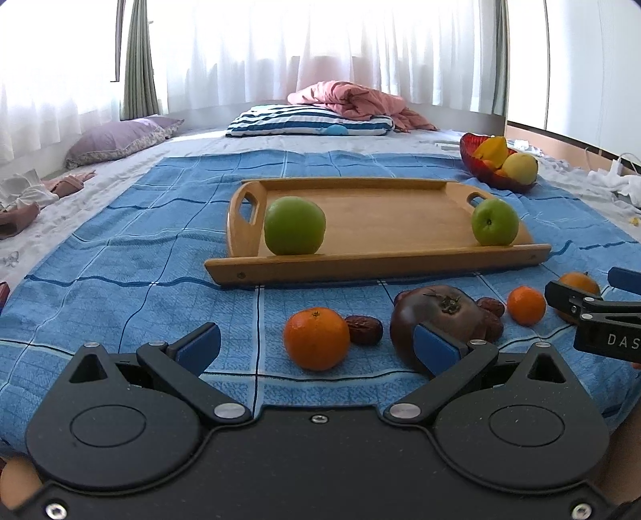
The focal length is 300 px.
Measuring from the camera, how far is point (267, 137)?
111.4 cm

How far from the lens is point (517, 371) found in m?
0.066

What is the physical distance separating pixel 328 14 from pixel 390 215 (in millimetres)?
1621

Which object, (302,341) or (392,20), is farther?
(392,20)

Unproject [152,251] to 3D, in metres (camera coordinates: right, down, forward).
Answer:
(-0.191, -0.001, 0.307)

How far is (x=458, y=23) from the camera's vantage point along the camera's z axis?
4.372 feet

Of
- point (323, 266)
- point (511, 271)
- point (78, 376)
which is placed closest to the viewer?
point (78, 376)

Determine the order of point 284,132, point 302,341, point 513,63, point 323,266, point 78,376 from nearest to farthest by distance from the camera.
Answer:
point 78,376 < point 302,341 < point 323,266 < point 284,132 < point 513,63

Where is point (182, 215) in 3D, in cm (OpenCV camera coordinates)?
(-18.9, -5.1, 38.3)

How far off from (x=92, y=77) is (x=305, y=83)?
1.192 meters

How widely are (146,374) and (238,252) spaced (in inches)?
7.69

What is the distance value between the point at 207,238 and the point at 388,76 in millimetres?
1661

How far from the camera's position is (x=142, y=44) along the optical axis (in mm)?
1134

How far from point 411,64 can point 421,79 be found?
0.117m

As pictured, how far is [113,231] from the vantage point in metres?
0.351

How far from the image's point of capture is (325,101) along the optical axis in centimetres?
117.8

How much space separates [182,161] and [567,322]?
0.759 m

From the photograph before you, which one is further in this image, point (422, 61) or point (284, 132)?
point (422, 61)

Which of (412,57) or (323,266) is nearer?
(323,266)

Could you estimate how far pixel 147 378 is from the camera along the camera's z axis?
3.09 inches

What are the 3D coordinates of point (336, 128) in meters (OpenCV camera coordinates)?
(0.069, -0.495, 1.122)

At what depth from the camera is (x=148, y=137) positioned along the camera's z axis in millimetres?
1183

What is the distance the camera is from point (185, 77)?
1.413 m
